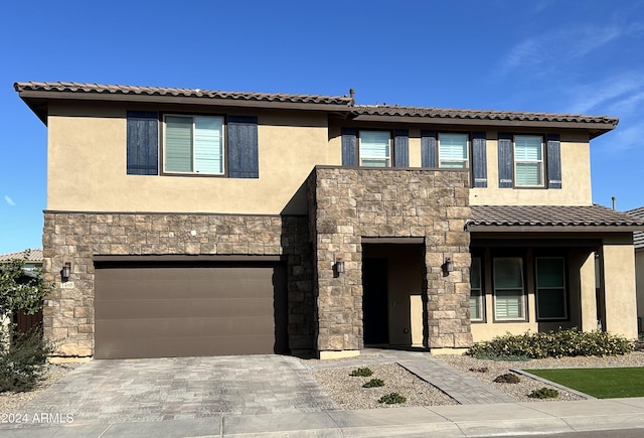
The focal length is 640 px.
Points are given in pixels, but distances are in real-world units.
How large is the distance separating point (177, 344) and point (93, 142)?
542 cm

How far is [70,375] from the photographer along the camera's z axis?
13.5 meters

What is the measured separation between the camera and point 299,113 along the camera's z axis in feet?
55.5

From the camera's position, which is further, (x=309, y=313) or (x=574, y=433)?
(x=309, y=313)

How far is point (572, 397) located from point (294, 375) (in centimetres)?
540

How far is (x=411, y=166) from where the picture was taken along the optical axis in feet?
58.6

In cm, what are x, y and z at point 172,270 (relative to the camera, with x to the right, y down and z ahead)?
(-374, 128, 1603)

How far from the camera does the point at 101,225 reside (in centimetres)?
1564

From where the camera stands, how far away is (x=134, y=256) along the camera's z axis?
618 inches

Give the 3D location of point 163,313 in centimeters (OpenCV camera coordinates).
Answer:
(-393, 235, 1591)

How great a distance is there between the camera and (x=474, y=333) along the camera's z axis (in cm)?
1792

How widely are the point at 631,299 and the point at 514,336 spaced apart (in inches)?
162

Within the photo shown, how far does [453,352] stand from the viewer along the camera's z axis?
1546cm

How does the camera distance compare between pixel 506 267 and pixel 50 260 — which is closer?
pixel 50 260

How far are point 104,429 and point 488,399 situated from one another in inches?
249

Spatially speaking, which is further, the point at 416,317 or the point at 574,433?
the point at 416,317

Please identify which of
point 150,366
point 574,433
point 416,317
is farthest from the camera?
point 416,317

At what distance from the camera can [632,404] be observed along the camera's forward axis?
34.8 feet

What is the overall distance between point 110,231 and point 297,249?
4.64 meters

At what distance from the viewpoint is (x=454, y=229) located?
1590cm

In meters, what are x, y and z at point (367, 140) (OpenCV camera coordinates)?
(1.29, -2.21, 18.02)

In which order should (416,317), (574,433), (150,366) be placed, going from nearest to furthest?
(574,433)
(150,366)
(416,317)

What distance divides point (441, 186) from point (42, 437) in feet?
34.5
